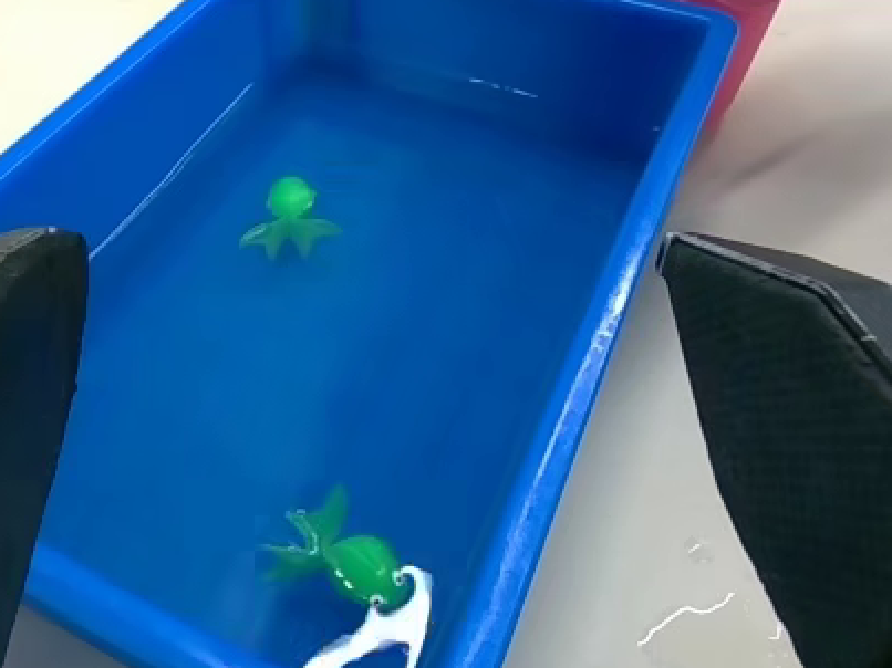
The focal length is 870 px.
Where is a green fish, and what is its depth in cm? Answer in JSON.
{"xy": [361, 567], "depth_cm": 22.0}
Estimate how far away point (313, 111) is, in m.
0.382
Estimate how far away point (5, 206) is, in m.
0.261
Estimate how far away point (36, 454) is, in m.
0.079
